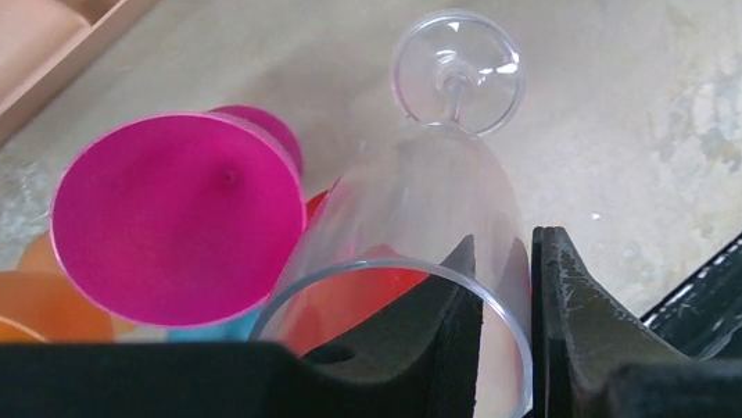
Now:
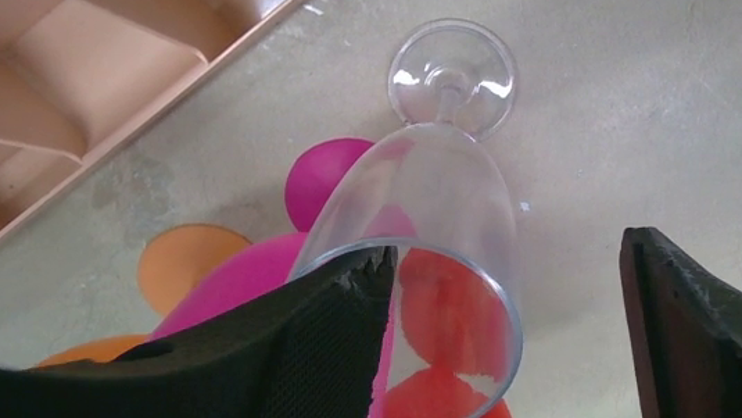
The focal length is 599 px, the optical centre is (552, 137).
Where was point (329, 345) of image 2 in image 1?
on the gripper
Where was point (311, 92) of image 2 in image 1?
[185, 68]
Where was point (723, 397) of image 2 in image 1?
on the gripper
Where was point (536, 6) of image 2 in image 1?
out of view
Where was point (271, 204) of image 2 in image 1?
hidden
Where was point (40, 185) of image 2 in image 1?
out of view
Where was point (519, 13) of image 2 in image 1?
out of view
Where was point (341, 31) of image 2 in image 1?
[207, 11]
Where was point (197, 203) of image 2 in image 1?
hidden
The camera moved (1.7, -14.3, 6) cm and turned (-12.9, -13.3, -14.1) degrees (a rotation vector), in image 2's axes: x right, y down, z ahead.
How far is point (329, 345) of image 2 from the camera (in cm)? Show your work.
In image 1: it moves with the camera, so can't triangulate
Estimated depth ≈ 10.0 cm
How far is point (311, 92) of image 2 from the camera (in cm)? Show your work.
In image 1: (185, 68)
Lens distortion: small
With the camera's turn undone = (185, 68) rotated by (12.9, 13.3, 14.1) degrees = (379, -129)
Shift in y = -129 − 92 = -221 px
Pixels from centre = -129 − 137 = -266 px
Depth = (focal length × move down − pixels from centre × move ahead) / shift = (599 × (-14.3) − (-266) × 6) / (-221) = (-8565.7 − (-1596)) / (-221) = -6969.7 / (-221) = 31.5 cm
